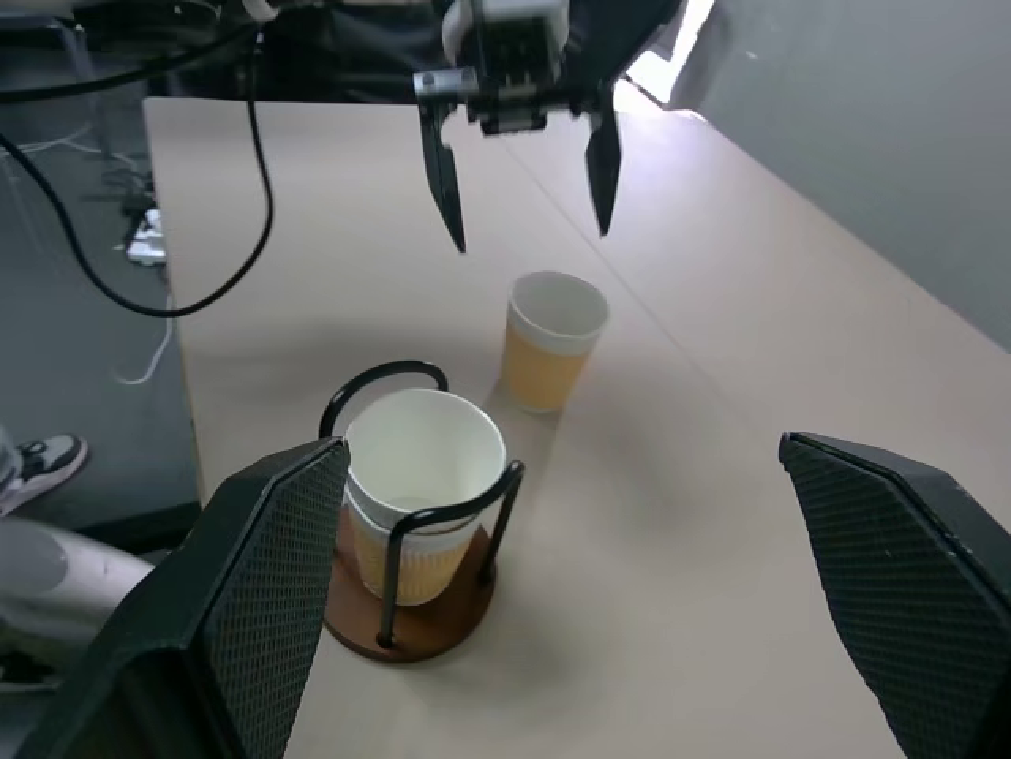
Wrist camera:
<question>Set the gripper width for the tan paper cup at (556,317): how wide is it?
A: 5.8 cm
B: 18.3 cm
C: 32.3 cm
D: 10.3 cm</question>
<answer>A</answer>
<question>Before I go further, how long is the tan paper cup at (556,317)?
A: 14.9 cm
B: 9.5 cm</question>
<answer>B</answer>
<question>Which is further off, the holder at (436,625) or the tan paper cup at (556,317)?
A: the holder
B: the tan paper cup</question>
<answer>B</answer>
